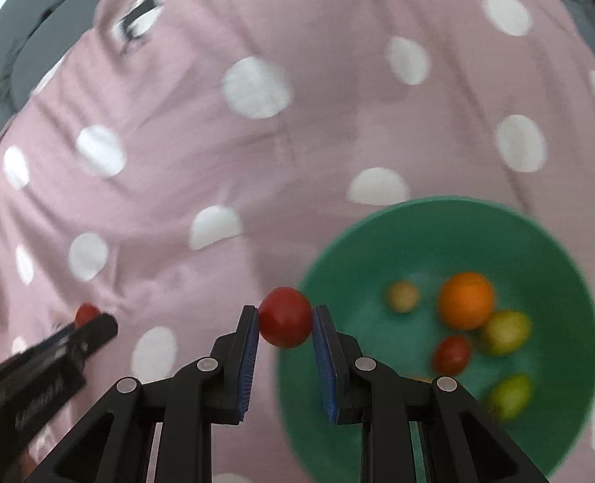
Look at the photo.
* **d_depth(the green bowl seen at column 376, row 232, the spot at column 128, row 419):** 0.136m
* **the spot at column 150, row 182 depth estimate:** 0.282m
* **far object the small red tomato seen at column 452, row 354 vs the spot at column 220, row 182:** the spot at column 220, row 182
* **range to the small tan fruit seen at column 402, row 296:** 0.195m
